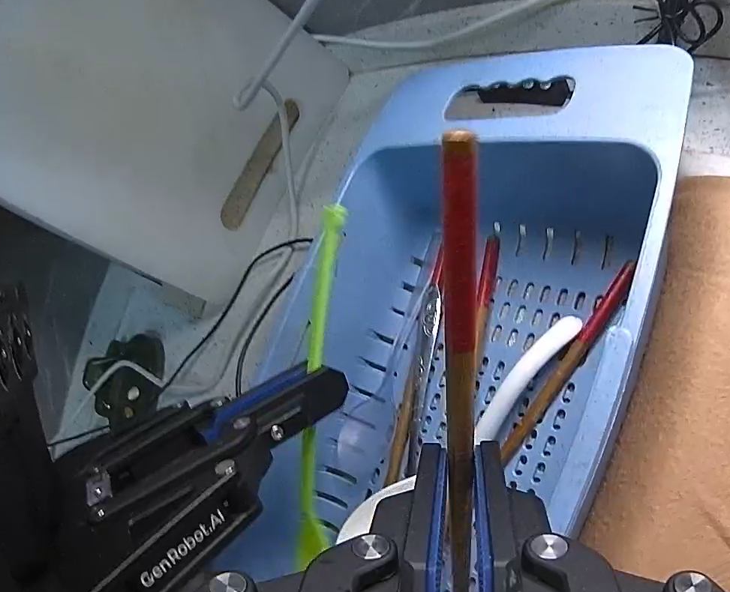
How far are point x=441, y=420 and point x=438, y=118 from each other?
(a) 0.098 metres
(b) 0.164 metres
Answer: (b)
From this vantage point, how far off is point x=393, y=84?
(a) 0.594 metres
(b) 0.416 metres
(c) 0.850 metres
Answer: (b)
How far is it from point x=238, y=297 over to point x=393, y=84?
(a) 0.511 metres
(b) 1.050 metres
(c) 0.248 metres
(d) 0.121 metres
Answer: (c)
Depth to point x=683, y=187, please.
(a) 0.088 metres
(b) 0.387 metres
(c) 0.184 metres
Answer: (c)
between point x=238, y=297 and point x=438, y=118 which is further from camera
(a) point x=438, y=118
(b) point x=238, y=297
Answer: (b)
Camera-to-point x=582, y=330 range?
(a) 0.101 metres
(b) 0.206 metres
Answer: (b)
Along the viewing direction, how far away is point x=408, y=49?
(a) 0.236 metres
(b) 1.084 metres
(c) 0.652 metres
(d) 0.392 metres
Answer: (d)
